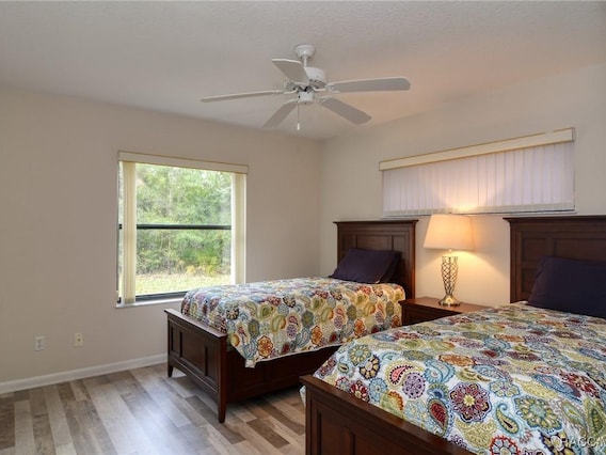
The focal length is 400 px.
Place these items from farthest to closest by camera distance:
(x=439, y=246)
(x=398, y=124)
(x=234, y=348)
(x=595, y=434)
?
(x=398, y=124), (x=439, y=246), (x=234, y=348), (x=595, y=434)

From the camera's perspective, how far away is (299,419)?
2.85 meters

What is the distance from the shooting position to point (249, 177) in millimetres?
4722

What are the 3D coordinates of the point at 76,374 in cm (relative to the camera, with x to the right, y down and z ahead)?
(-205, 133, 358)

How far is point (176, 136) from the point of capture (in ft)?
13.7

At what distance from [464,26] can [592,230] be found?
1.74 metres

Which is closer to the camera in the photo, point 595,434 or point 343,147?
point 595,434

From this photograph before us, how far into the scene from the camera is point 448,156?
12.6 ft

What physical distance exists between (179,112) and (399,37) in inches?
96.3

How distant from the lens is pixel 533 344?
1.89 metres

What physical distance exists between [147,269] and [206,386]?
162cm

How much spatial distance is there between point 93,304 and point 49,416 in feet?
3.54

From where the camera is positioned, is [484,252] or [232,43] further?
[484,252]

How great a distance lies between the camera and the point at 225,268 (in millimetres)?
4664

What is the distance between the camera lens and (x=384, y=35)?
2.47 meters

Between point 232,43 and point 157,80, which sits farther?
point 157,80

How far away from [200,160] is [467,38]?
112 inches

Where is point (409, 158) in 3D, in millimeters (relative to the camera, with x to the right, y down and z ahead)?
(1108, -720, 4187)

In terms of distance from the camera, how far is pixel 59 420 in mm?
2791

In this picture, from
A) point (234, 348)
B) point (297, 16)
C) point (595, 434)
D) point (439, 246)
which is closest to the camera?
point (595, 434)

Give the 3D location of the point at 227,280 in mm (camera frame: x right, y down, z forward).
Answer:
(-883, 619, 4664)

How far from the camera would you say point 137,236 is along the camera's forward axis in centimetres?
404

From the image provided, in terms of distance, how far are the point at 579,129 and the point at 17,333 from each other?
481 cm
